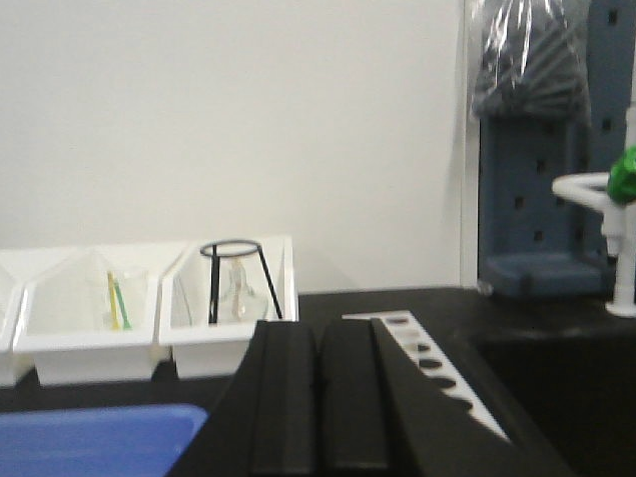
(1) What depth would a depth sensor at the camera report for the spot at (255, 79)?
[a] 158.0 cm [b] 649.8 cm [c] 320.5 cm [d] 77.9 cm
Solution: d
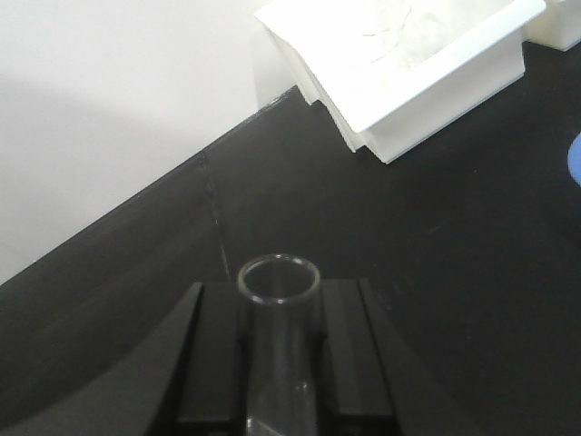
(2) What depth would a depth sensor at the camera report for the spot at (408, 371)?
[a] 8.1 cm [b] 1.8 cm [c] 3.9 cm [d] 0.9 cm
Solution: a
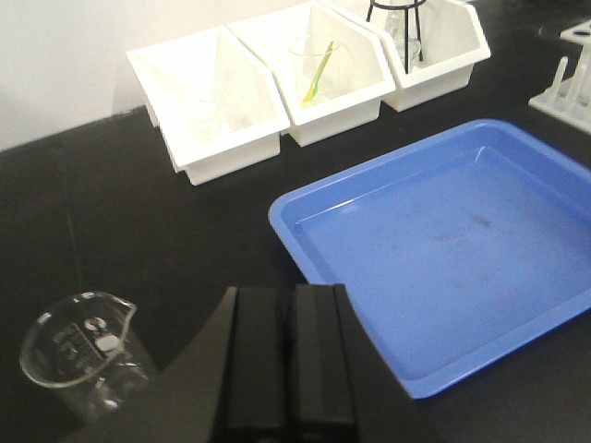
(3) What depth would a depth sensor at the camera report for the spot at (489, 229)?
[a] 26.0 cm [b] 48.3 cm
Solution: b
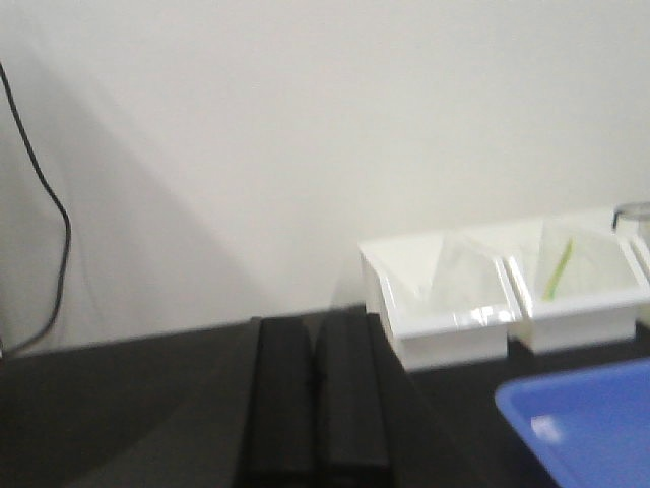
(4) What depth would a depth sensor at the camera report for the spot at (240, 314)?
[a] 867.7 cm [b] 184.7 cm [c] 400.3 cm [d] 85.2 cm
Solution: d
